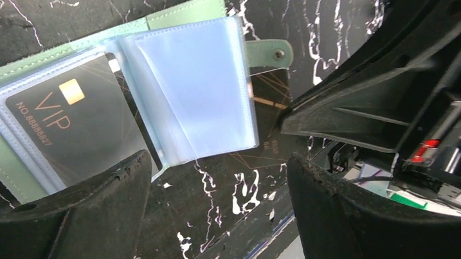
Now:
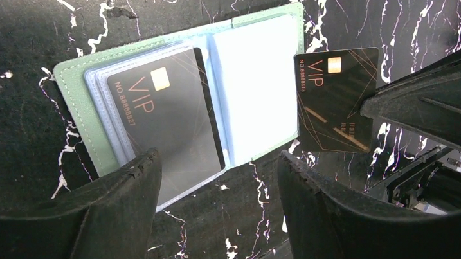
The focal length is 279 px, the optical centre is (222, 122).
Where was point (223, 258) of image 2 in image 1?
[177, 251]
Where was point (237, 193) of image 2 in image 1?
[182, 188]
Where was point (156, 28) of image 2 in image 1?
[60, 35]
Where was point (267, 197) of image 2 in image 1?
[213, 186]
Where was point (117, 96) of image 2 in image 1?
[22, 117]
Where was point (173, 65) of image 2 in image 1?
[85, 75]
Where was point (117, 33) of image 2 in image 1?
[12, 45]
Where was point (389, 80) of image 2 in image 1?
[318, 56]
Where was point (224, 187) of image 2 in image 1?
[166, 185]
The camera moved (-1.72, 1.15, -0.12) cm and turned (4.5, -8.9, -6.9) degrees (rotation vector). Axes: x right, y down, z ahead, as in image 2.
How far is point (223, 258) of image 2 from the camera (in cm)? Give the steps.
In image 1: (177, 251)
Lens distortion: small
Without the rotation = (177, 251) rotated by (-4.5, 8.9, 6.9) degrees = (203, 272)
Disparity in x = 203 - 223 = -20 px
Pixels from centre = 203 - 222 = -19 px
Depth = (focal length × move right - pixels from centre × move ahead) / disparity = (279 × (-1.72) - (-19) × (-0.12)) / (-20) = (-479.88 - 2.28) / (-20) = -482.16 / (-20) = 24.1 cm
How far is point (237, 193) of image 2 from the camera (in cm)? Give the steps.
In image 1: (182, 188)
Lens distortion: small
Without the rotation = (182, 188) rotated by (-4.5, 8.9, 6.9) degrees = (216, 208)
Disparity in x = 216 - 237 = -21 px
Pixels from centre = 216 - 222 = -6 px
Depth = (focal length × move right - pixels from centre × move ahead) / disparity = (279 × (-1.72) - (-6) × (-0.12)) / (-21) = (-479.88 - 0.72) / (-21) = -480.6 / (-21) = 22.9 cm
